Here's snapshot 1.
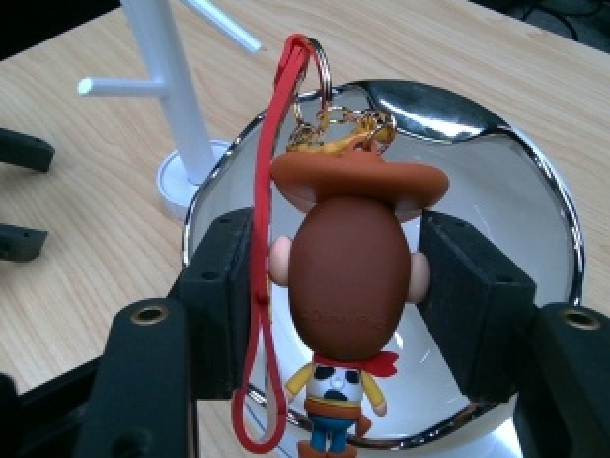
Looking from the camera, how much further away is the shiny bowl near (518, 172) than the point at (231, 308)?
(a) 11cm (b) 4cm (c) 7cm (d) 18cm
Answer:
(c)
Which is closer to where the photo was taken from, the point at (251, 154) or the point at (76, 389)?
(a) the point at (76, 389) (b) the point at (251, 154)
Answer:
(a)
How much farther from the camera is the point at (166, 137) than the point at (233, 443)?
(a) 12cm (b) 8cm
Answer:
(a)
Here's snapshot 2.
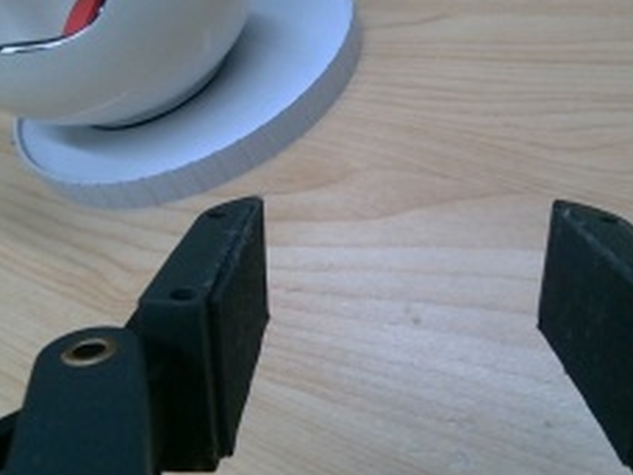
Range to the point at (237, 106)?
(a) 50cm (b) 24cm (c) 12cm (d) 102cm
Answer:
(b)
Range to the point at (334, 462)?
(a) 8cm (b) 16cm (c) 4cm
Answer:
(b)
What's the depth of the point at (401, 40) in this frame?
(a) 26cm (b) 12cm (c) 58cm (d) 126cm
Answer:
(a)
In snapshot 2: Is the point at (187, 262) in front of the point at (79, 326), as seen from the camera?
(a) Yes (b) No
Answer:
(a)
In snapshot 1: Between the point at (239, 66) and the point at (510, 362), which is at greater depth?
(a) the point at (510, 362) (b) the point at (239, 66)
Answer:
(b)
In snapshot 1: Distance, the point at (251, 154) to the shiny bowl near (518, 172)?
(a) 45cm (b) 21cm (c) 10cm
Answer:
(c)
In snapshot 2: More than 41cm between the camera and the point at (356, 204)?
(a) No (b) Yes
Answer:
(a)
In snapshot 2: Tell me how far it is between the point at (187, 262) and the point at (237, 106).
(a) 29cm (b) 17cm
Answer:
(b)
